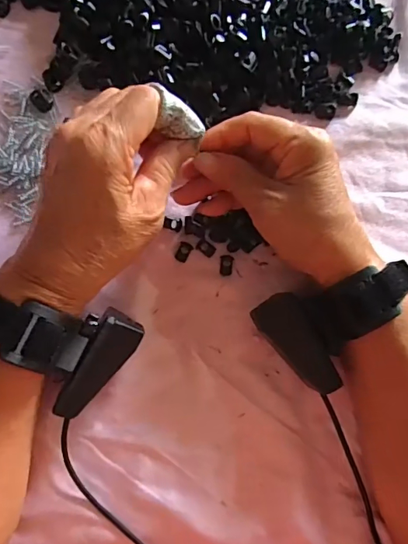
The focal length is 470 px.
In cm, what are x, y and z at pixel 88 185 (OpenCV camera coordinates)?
(-6.0, -4.5, 24.6)

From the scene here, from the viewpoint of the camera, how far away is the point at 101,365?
0.291 metres

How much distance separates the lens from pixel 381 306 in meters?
0.279

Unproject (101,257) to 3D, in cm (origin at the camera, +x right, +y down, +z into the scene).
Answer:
(-5.6, -0.8, 25.9)

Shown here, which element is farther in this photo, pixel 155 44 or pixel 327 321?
pixel 155 44

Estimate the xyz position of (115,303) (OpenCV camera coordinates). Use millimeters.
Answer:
(-61, 22, 324)

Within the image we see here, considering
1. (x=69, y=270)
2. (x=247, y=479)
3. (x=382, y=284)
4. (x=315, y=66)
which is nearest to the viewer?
(x=69, y=270)

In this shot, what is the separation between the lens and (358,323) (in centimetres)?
28.5

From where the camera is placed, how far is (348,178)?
1.179 ft

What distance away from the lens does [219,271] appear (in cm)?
34.0

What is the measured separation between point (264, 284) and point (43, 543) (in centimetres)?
22.9

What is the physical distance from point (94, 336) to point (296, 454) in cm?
15.7

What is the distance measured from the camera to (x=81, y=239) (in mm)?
254

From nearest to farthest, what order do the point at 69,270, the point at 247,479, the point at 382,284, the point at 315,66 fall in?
the point at 69,270
the point at 382,284
the point at 247,479
the point at 315,66

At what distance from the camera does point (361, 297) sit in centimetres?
28.1

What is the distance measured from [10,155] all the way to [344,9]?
0.894ft

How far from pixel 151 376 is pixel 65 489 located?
90mm

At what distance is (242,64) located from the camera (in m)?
0.344

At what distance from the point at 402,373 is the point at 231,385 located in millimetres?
112

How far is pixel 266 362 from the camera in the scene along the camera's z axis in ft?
1.087

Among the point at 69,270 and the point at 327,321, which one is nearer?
the point at 69,270

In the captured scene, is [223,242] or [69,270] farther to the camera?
[223,242]

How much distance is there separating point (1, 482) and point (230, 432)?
0.144 metres
